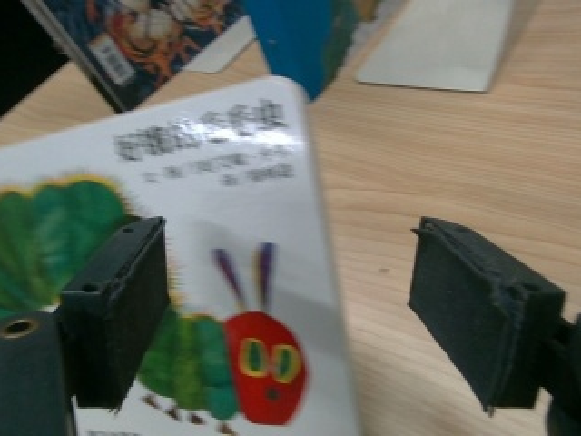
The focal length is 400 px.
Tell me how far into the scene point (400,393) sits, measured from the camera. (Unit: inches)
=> 6
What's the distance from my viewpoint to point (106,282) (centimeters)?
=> 6
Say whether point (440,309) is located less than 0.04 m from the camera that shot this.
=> No.
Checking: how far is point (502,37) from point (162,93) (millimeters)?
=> 271
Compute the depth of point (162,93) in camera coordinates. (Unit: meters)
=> 0.36
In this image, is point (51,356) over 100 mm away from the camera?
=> No.
